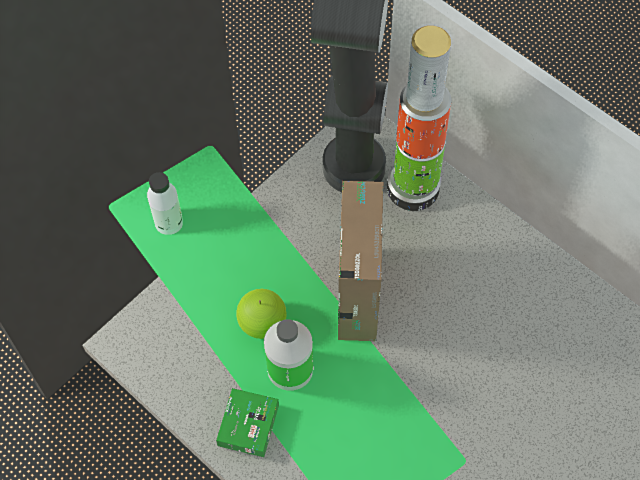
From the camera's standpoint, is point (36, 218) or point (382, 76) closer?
point (36, 218)

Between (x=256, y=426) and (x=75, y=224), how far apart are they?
0.743 meters

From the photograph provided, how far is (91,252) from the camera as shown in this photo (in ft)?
7.724

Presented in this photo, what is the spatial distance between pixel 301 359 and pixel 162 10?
0.721 metres

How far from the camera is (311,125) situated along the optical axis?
2.967 metres

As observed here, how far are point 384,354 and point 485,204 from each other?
0.311m

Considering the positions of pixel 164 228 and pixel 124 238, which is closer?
pixel 164 228

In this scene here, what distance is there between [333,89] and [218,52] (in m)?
0.590

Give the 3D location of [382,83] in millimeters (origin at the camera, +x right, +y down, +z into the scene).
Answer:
(93, -232, 1726)

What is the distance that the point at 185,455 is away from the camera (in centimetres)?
255.6

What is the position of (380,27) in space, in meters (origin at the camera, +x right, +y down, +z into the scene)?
(0.073, -0.257, 1.406)

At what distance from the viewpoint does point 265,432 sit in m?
1.668

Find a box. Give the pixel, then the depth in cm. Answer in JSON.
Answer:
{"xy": [247, 422], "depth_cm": 167.5}

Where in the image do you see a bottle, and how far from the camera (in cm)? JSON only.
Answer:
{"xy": [289, 354], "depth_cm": 163.0}

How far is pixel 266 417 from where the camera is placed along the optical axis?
167.9cm

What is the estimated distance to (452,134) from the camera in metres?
2.029

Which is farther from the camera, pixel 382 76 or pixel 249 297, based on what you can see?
pixel 382 76

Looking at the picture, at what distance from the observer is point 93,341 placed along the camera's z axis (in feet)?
5.798

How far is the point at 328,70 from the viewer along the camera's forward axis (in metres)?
3.049
